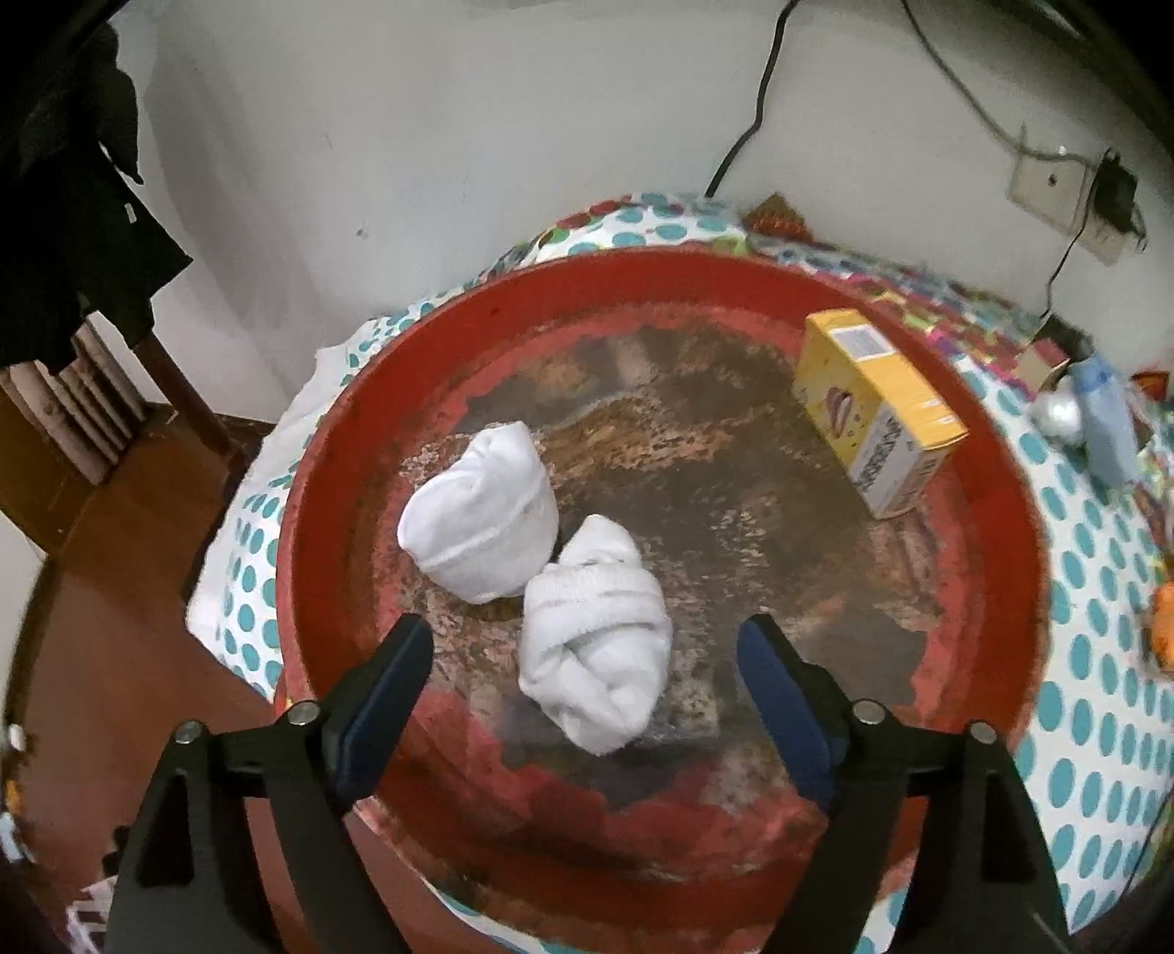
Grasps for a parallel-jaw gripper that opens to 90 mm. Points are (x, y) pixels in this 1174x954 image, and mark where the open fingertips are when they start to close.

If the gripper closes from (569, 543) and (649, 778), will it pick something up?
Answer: No

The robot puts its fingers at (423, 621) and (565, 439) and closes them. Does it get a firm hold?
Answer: Yes

